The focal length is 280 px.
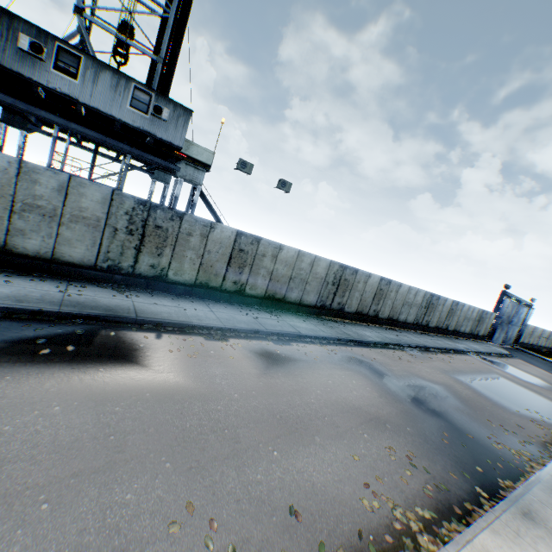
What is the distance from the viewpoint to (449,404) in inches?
404

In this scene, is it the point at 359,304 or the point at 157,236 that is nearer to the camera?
the point at 157,236

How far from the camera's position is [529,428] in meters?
10.5

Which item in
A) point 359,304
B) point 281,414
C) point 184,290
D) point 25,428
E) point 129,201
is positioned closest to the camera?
point 25,428

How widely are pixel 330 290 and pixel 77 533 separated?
1464cm

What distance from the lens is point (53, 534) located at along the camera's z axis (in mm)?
2979

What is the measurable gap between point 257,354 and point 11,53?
45.3ft

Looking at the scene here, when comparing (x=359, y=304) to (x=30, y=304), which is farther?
(x=359, y=304)

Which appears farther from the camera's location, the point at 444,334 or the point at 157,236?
the point at 444,334

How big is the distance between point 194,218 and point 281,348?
6.22 metres

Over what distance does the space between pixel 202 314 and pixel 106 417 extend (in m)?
5.85

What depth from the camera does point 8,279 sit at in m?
8.03

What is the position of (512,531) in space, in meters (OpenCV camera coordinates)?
(4.18, 4.51, 4.87)

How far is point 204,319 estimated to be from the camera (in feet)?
32.9

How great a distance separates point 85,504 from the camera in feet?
11.0

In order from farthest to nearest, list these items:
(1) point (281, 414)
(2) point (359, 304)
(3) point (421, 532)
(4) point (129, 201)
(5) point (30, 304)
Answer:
(2) point (359, 304), (4) point (129, 201), (5) point (30, 304), (1) point (281, 414), (3) point (421, 532)

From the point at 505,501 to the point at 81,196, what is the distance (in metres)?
13.8

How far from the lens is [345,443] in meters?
6.06

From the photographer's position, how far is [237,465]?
461 centimetres

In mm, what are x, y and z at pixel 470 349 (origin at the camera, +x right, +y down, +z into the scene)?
(16010, 6070, 22719)

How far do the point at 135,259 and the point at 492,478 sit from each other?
12.5 m

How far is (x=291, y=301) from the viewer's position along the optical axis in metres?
15.2

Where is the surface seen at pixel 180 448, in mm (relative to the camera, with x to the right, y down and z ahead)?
(-1573, 2854, 4555)
